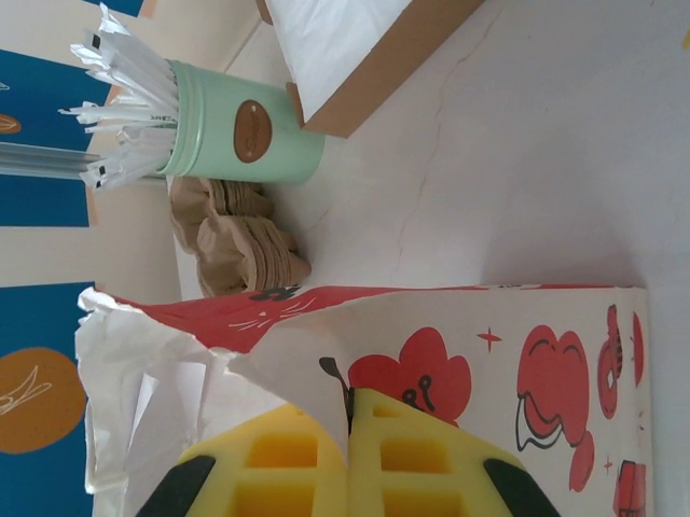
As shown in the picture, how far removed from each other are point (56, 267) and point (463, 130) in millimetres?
753

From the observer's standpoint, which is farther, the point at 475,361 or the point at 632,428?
the point at 632,428

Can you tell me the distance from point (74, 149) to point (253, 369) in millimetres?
905

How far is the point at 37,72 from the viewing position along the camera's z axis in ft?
1.944

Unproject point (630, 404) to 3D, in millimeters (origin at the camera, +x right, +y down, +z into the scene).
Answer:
(151, 77, 220)

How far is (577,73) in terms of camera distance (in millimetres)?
264

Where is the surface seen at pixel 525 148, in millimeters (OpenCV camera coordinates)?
(126, -76, 291)

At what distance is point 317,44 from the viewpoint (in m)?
0.392

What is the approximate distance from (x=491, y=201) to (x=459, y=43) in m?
0.128

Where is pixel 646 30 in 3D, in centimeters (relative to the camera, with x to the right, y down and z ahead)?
(17.1, -12.8, 23.6)

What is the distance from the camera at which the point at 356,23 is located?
34.9 centimetres

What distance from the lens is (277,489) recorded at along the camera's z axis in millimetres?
58

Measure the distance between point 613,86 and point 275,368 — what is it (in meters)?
0.273

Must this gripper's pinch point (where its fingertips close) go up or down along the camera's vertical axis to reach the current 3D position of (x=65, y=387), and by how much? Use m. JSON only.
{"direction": "down", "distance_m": 0.185}

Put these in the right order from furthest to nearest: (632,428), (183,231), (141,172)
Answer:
(183,231) > (141,172) > (632,428)

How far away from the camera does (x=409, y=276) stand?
14.73 inches

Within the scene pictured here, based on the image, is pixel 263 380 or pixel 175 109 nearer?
pixel 263 380

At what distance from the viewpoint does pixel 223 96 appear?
0.383 meters

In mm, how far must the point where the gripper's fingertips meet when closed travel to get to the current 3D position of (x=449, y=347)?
47

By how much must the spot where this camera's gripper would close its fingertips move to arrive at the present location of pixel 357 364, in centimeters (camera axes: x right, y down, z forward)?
(0.2, -0.8, 0.9)

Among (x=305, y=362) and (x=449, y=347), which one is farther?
(x=449, y=347)

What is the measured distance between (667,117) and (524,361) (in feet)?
0.578

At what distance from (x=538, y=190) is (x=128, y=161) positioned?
13.23 inches

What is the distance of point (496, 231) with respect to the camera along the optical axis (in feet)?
1.014

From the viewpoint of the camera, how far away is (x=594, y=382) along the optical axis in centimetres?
19.5

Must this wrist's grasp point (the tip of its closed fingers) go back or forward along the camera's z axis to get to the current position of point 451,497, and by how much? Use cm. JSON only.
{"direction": "back", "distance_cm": 3.6}

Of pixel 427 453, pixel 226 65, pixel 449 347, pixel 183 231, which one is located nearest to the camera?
pixel 427 453
